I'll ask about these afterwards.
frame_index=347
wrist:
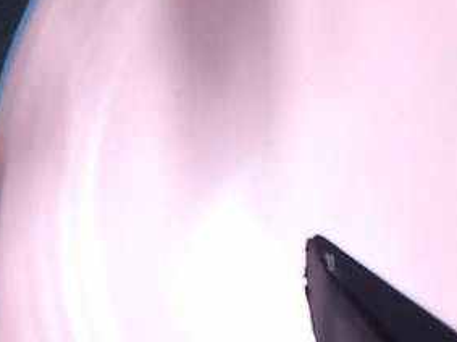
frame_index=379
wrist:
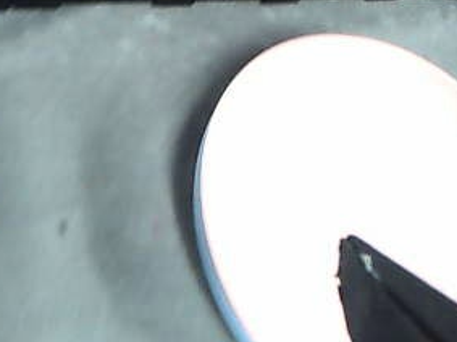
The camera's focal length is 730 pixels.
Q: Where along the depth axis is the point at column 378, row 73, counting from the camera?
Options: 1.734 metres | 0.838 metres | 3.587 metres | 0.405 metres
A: 0.405 metres
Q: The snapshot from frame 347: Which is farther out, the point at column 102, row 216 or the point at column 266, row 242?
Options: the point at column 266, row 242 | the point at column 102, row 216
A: the point at column 266, row 242
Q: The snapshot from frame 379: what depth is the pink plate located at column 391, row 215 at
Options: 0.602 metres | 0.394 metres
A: 0.394 metres
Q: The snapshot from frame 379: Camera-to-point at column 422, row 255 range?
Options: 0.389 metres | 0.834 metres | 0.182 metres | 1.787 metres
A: 0.389 metres
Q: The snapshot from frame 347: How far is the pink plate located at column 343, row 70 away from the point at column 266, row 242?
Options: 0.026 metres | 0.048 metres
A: 0.048 metres
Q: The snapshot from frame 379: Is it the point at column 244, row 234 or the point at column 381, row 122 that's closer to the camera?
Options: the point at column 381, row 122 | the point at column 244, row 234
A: the point at column 244, row 234
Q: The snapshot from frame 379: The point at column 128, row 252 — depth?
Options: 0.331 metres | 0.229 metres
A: 0.331 metres
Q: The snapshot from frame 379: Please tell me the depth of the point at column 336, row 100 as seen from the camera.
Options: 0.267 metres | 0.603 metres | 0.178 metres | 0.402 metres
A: 0.402 metres
